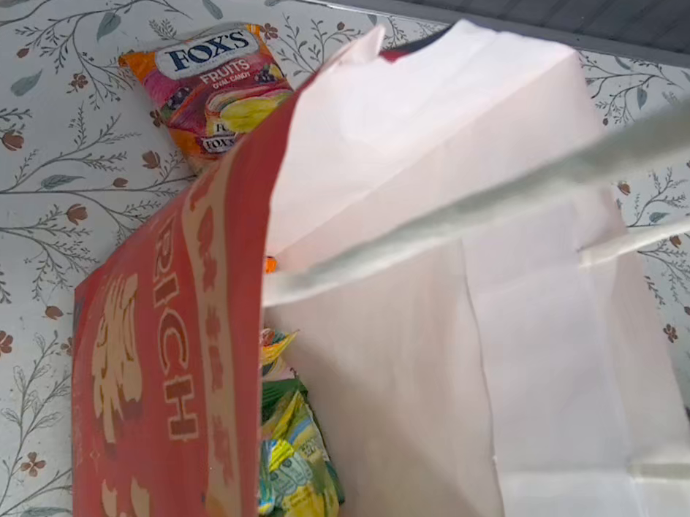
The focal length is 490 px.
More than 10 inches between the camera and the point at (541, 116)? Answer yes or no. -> no
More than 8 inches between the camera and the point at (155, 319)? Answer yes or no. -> no
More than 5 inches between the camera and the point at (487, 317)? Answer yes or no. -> yes
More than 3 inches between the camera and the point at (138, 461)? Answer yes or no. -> yes
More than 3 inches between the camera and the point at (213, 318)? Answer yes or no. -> yes
